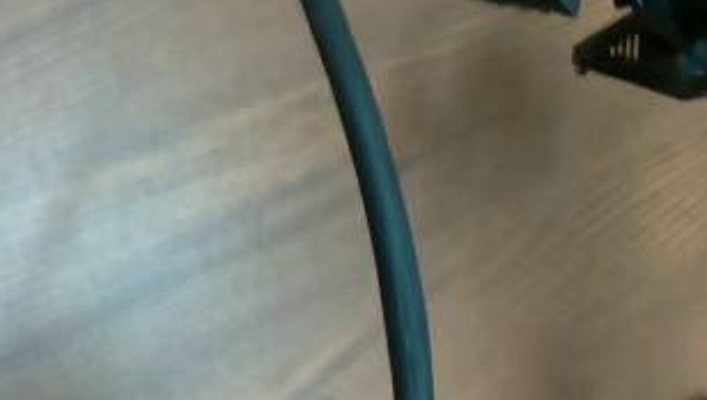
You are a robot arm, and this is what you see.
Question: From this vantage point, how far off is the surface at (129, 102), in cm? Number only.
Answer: 47.6

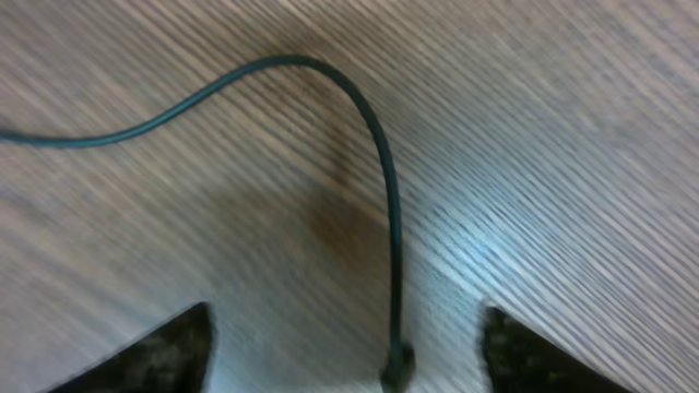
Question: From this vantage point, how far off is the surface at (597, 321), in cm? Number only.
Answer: 14.7

